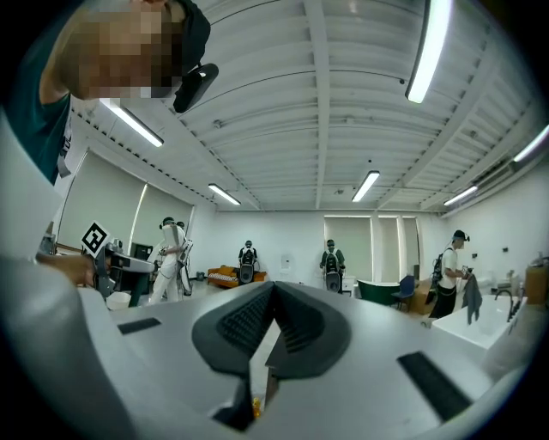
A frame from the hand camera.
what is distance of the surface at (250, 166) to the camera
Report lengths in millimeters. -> 2317
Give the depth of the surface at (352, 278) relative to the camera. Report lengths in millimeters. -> 2708
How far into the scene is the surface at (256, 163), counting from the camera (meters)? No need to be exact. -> 2.24
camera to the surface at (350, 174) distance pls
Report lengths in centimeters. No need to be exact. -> 223
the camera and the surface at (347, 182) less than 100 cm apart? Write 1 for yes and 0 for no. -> 0
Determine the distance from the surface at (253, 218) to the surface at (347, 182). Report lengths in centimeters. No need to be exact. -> 298
